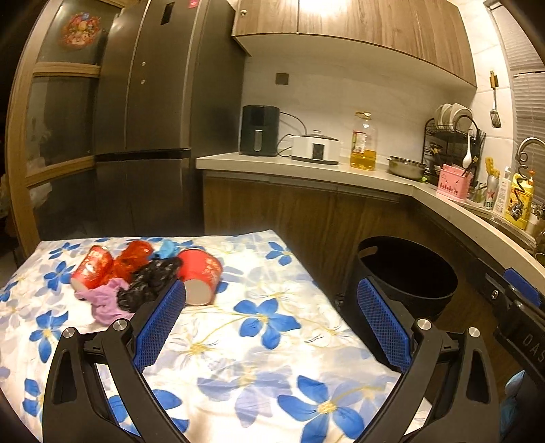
What's the depth of the spot at (261,208) in this frame?
Around 93 cm.
From this vantage point, how far off is the spot at (313,232)?
Roughly 92 cm from the viewpoint.
Camera-to-spot at (413,118) range?
The camera is 107 cm from the spot at (413,118).
For the spot at (425,170) and the spot at (357,387), whose distance to the camera is larger?
The spot at (425,170) is the farther one.
How far does the camera sit from the spot at (423,120)?
Around 106 cm.
